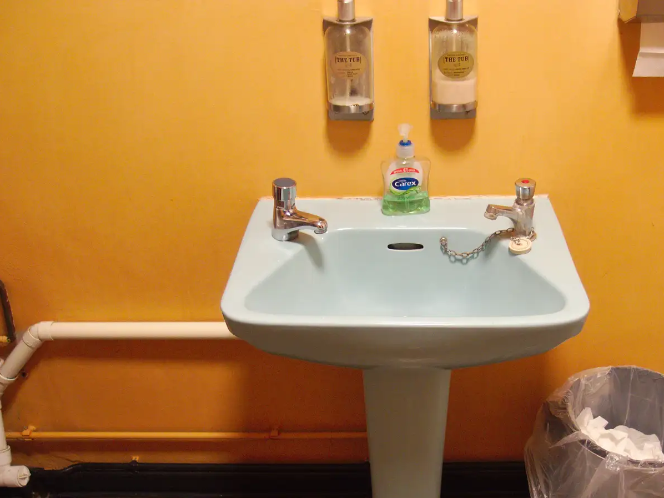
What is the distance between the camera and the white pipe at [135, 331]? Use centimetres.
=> 187.3
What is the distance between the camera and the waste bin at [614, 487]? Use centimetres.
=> 172.2
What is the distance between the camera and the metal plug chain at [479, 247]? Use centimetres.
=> 162.9
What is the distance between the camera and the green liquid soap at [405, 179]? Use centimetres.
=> 165.1
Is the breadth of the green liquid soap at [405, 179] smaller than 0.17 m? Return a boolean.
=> True
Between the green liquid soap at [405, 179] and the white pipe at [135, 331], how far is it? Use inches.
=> 25.0
